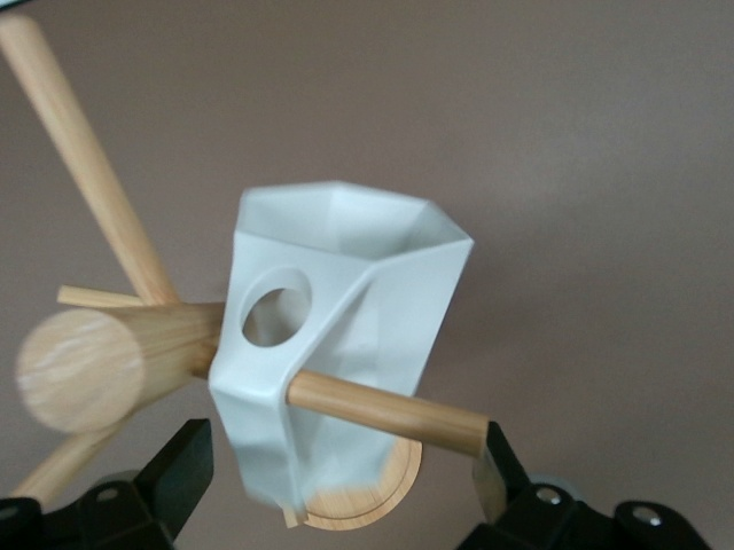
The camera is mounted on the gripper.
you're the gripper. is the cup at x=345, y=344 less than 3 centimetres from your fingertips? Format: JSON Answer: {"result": false}
